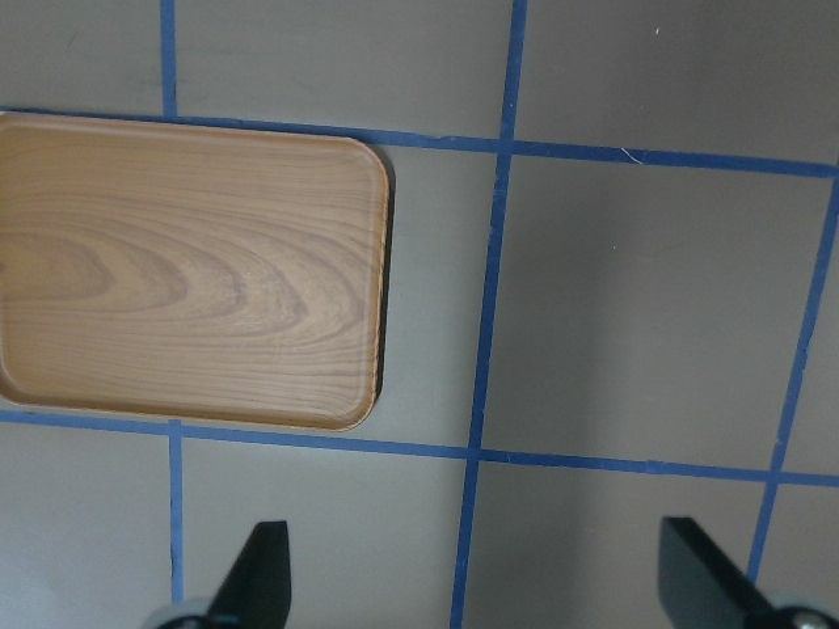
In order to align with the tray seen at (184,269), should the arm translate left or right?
left

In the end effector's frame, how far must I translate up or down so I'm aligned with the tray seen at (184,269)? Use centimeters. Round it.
up 6

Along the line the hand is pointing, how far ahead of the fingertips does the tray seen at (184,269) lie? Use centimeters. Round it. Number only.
31

